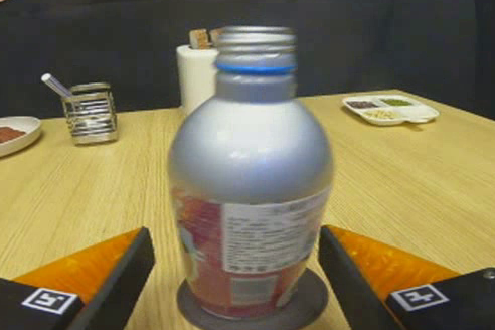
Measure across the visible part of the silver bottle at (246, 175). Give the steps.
Real size ≈ 6.0 cm
Edge pixels: (169, 175), (331, 175)
Apparent size = 331 − 169 = 162 px
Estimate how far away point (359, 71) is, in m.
0.759
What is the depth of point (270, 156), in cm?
10.8
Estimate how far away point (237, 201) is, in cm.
11.0
